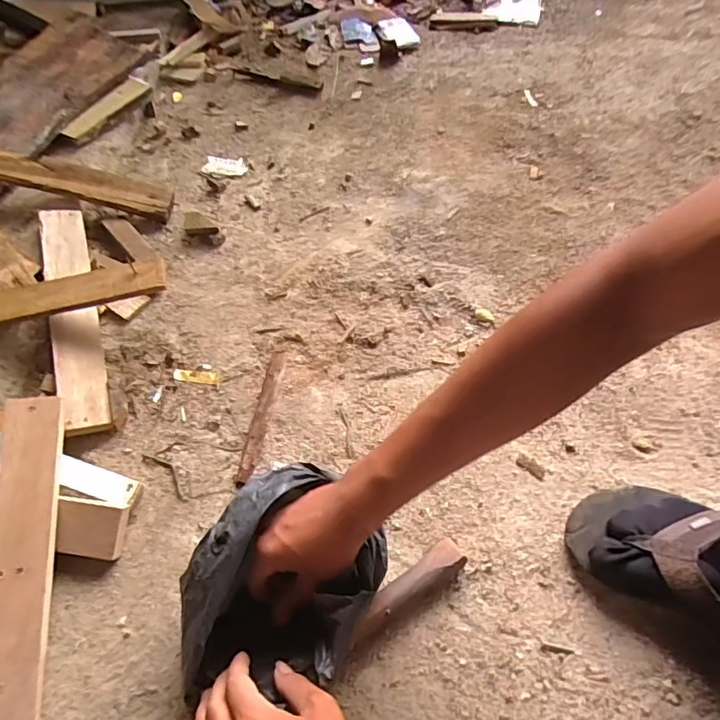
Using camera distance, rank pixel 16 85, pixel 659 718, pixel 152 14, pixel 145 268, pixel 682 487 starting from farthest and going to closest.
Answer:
pixel 152 14 → pixel 16 85 → pixel 145 268 → pixel 682 487 → pixel 659 718

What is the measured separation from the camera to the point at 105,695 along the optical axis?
44.8 cm

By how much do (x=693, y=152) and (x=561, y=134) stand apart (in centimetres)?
21.5

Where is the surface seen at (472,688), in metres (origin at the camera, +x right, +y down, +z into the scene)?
(0.098, 0.285, 0.444)

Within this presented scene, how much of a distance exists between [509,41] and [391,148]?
427 millimetres

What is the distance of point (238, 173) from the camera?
837mm

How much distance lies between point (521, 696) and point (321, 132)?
0.85 meters

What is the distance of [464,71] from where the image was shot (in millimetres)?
988

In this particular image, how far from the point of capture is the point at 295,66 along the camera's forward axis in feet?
3.20

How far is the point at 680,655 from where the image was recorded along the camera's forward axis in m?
0.46

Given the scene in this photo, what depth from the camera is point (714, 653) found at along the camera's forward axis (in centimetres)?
45.7

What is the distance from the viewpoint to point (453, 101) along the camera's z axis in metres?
0.94

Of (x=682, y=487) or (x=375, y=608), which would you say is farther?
(x=682, y=487)

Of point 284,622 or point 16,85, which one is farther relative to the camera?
point 16,85

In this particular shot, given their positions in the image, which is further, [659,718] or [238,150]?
[238,150]

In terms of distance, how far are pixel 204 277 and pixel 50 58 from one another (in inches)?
20.25

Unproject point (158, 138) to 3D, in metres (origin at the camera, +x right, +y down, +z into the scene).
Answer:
(-0.348, -0.381, 0.882)

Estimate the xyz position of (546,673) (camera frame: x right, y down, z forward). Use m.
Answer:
(0.165, 0.277, 0.453)

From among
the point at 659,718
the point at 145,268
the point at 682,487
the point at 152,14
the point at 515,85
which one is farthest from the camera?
the point at 152,14

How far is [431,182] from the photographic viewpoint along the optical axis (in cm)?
81.1

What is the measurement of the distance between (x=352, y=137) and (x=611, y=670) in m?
0.82

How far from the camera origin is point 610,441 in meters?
0.57

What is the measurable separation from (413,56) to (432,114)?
194mm
